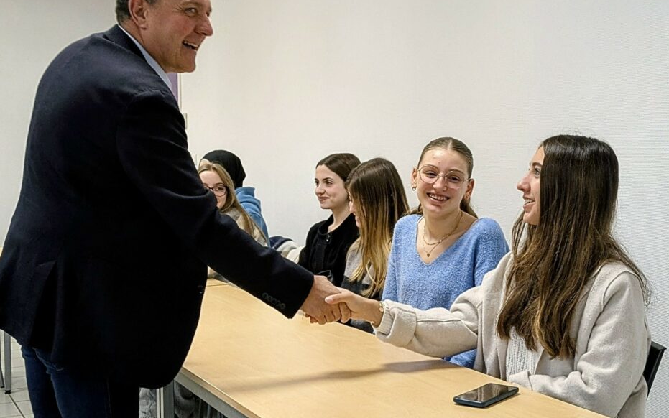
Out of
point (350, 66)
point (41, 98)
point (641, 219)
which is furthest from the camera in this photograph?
point (350, 66)

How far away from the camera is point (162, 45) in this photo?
2086 mm

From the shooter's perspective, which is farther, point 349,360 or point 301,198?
point 301,198

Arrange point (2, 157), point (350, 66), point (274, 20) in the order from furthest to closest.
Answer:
point (2, 157)
point (274, 20)
point (350, 66)

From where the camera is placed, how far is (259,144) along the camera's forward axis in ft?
20.8

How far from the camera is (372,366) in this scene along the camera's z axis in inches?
86.5

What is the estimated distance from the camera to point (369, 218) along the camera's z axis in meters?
3.49

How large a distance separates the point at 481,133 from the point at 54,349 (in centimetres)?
240

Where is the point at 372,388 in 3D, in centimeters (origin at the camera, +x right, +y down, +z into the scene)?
(9, 41, 198)

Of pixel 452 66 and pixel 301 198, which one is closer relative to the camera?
pixel 452 66

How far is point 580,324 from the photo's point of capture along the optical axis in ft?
6.74

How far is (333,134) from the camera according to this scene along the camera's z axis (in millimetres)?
5200

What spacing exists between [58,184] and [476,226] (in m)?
1.41

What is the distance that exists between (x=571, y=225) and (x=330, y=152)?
321 cm

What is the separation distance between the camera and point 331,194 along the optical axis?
4.14 metres

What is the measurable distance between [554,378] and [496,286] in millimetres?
319

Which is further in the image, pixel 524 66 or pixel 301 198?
pixel 301 198

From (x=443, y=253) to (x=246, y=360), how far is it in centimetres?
85

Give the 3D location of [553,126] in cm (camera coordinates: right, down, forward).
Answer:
(87, -33, 340)

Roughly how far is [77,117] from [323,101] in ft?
11.6

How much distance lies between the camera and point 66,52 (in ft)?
6.59

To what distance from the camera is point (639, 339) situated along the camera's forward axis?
1.98 meters

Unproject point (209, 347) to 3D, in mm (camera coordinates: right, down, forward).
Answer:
(-351, 391, 2434)
